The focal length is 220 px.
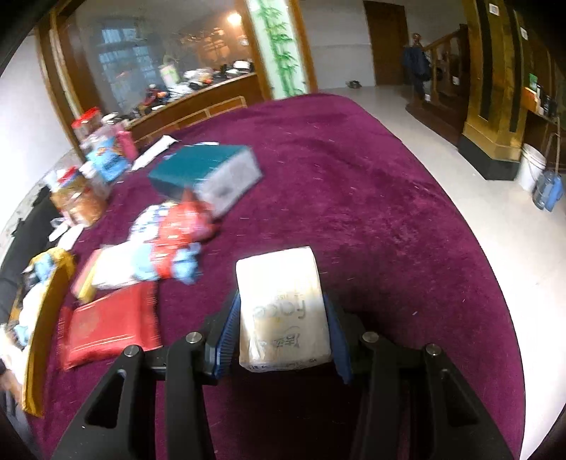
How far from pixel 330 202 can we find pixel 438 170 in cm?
171.6

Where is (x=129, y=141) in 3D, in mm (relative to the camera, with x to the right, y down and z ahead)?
(-454, -288, 481)

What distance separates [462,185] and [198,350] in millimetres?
1830

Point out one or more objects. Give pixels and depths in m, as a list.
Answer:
- purple table cloth [371, 212]: 0.193 m
- white tissue pack [283, 308]: 0.105 m
- red packet [110, 326]: 0.142 m
- teal box [205, 173]: 0.208 m
- red bag [188, 223]: 0.194 m

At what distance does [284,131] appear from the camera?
36.8 centimetres

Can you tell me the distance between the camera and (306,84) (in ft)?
3.286

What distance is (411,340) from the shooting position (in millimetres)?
111

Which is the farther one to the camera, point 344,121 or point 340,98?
point 340,98

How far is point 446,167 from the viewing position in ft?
4.399

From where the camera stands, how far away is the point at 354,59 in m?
2.882

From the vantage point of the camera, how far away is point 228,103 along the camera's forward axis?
0.969 metres

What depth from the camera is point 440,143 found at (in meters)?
1.600

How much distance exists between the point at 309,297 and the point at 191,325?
108mm

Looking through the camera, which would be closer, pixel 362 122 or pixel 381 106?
pixel 362 122

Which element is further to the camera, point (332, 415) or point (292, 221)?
point (292, 221)

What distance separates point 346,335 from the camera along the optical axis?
0.077 meters

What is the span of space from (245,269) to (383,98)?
377.7cm

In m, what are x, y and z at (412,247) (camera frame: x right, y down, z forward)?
(0.107, 0.008, 0.156)
